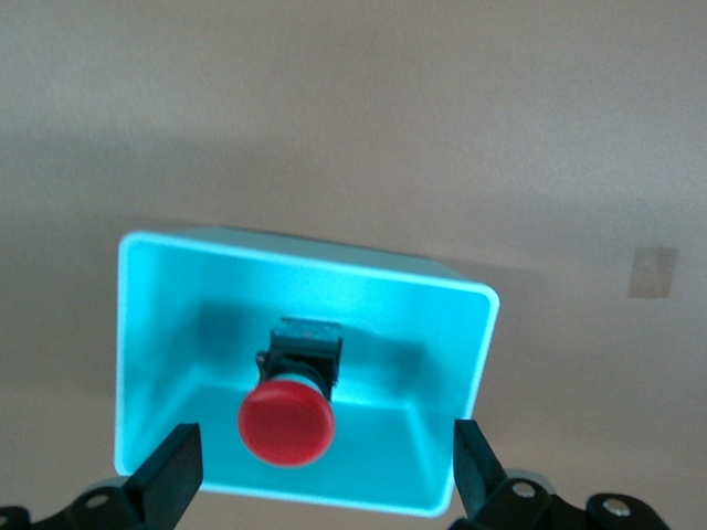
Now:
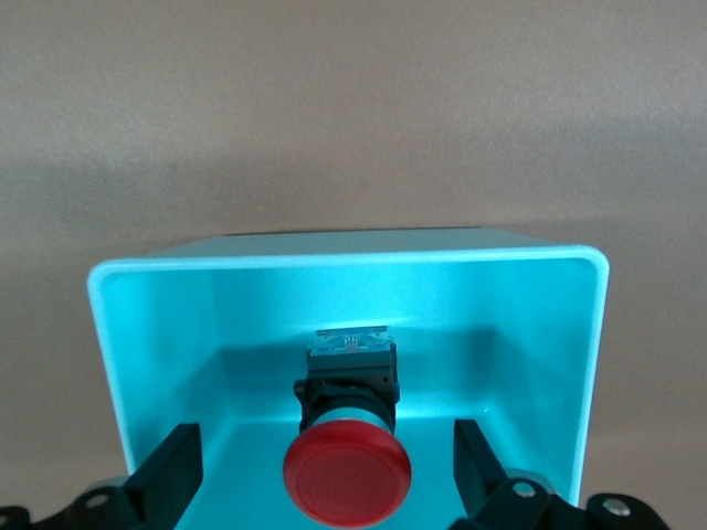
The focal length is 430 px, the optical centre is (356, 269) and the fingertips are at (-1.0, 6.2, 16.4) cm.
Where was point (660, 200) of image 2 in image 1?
[567, 263]
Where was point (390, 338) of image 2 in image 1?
[339, 333]
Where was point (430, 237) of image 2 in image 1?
[381, 259]
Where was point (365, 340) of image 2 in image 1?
[319, 331]
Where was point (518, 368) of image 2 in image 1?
[434, 374]
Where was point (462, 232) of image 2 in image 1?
[411, 259]
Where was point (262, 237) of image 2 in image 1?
[253, 234]
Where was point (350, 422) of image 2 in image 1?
[297, 384]
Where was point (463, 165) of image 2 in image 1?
[421, 207]
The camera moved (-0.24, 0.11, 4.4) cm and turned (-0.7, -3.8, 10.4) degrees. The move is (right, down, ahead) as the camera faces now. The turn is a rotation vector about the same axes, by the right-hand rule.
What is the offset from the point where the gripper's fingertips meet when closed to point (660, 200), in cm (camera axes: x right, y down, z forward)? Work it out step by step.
In image 1: (567, 263)
Lens distortion: small
With the camera's turn undone = (567, 263) rotated by (0.7, 3.8, -10.4) degrees = (598, 215)
Parallax in x = 598 - 660 = -62 px
Pixels from centre = 598 - 356 = 242 px
Depth = (focal length × move right - pixels from centre × move ahead) / parallax = (430 × (-0.24) - 242 × 4.4) / (-62) = (-103.2 - 1064.8) / (-62) = -1168 / (-62) = 18.8 cm
Right of the camera ≈ 13.5 cm
Down from the camera ≈ -3.1 cm
From the fingertips = (right, down, depth) - fingertips = (13.5, -3.1, 18.8) - (-1.0, 6.2, 16.4) = (14.5, -9.3, 2.4) cm
Would closing now pinch that exact spot? no
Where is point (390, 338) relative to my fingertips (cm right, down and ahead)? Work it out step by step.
In image 1: (339, 333)
Lens distortion: small
With the camera's turn undone = (339, 333) rotated by (0.7, 3.8, -10.4) degrees = (379, 327)
Parallax in x = 379 - 390 = -11 px
Pixels from centre = 379 - 356 = 23 px
Depth = (focal length × move right - pixels from centre × move ahead) / parallax = (430 × (-0.24) - 23 × 4.4) / (-11) = (-103.2 - 101.2) / (-11) = -204.4 / (-11) = 18.6 cm
Right of the camera = (x - centre x) × depth / focal length = (390 - 356) × 18.6 / 430 = 1.5 cm
Down from the camera = (y - centre y) × depth / focal length = (338 - 269) × 18.6 / 430 = 3.0 cm
From the fingertips = (right, down, depth) - fingertips = (1.5, 3.0, 18.6) - (-1.0, 6.2, 16.4) = (2.5, -3.2, 2.2) cm
Would closing now pinch that exact spot? no
